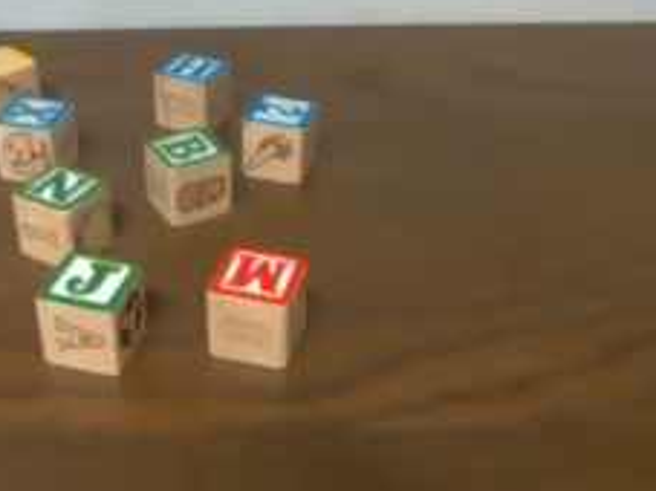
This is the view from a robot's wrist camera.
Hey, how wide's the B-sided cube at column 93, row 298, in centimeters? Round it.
4 cm.
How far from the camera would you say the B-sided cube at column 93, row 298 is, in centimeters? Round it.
33 cm.
